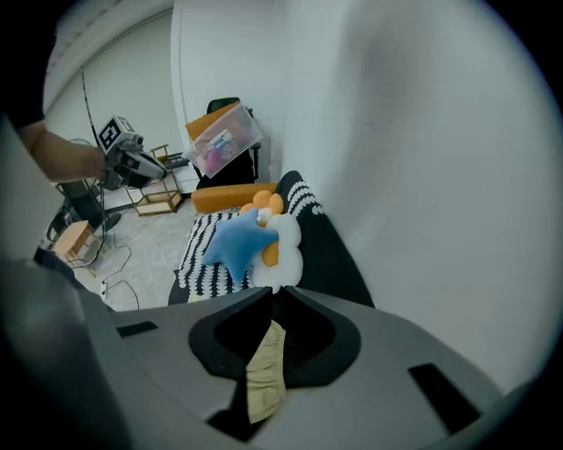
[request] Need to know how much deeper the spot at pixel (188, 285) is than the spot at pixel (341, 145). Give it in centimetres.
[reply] 15.3 cm.
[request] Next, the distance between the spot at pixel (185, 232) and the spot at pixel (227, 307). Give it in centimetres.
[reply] 151.3 cm.
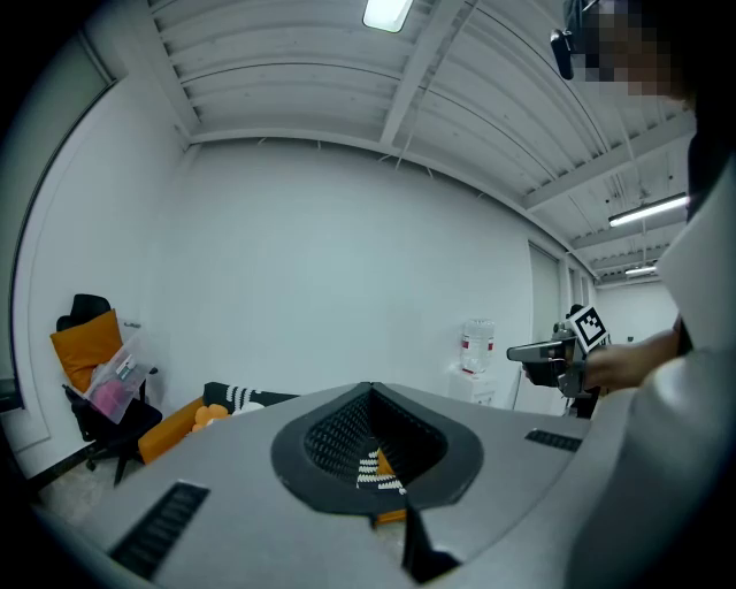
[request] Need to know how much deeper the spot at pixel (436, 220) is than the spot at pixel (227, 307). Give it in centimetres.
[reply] 44.7 cm.
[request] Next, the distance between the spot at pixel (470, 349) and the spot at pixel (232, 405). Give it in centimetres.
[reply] 182.7 cm.
